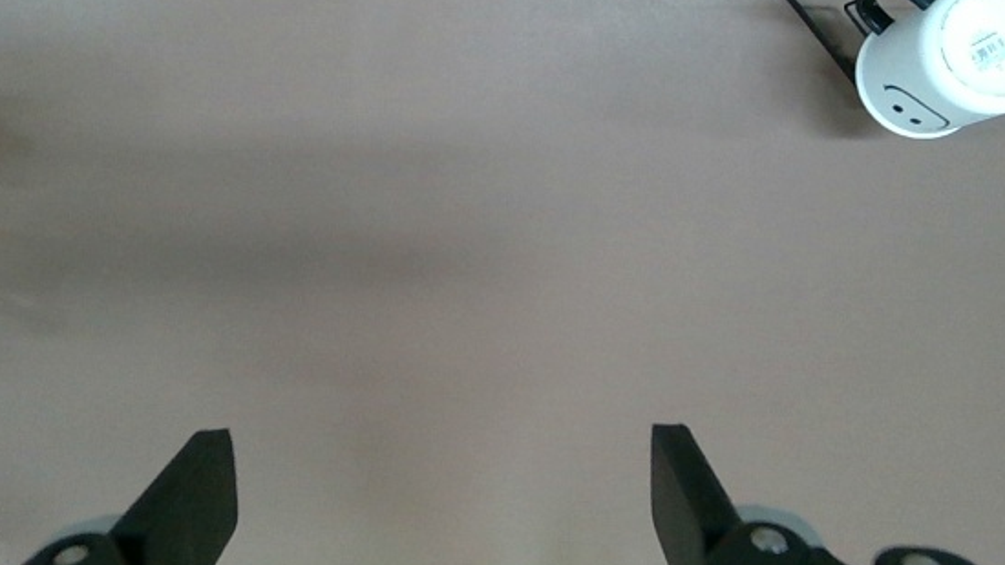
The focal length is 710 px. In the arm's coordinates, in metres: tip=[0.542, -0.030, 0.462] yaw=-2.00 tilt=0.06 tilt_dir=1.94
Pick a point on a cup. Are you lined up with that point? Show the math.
Cup: at (974, 55)
Spot straight below the gripper: (496, 165)
Offset right in the picture ≈ 0.306 m
Offset up in the picture ≈ 0.091 m
Picture right, in the arm's axes = (cos(yaw), sin(yaw)) = (cos(-2.00), sin(-2.00)) = (-0.416, -0.909)
Picture up, in the arm's axes = (-sin(yaw), cos(yaw)) = (0.909, -0.416)
Move = offset right × picture right + offset up × picture up = 0.306 × (-0.416, -0.909) + 0.091 × (0.909, -0.416) = (-0.045, -0.316) m
New position = tip + move = (0.542, -0.030) + (-0.045, -0.316) = (0.497, -0.346) m
Distance to move = √((-0.045)² + (-0.316)²) = 0.319 m
Lined up (within 0.02 m)? 0.319 ≥ 0.02, so no
